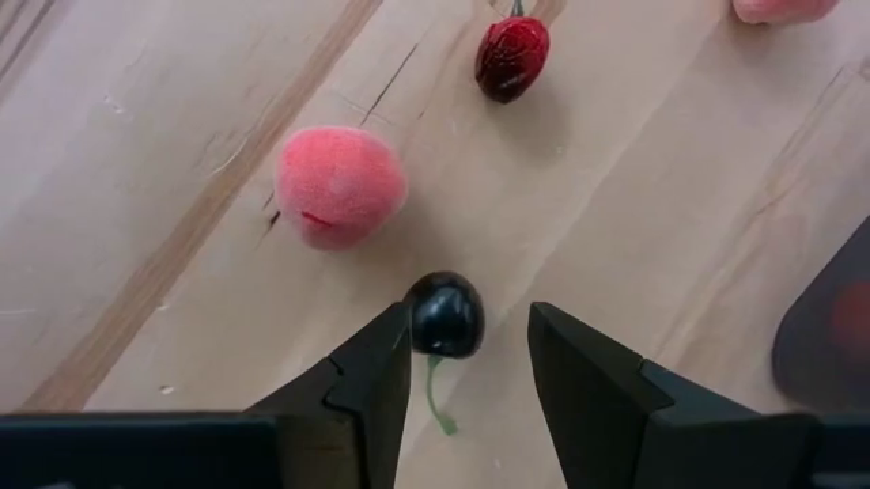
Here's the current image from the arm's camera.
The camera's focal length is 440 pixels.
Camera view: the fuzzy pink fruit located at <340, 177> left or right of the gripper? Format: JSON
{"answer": "left"}
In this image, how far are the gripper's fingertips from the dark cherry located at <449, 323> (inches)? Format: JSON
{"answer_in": 0.6}
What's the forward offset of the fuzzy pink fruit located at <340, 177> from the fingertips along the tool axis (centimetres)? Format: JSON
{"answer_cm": 0.7}
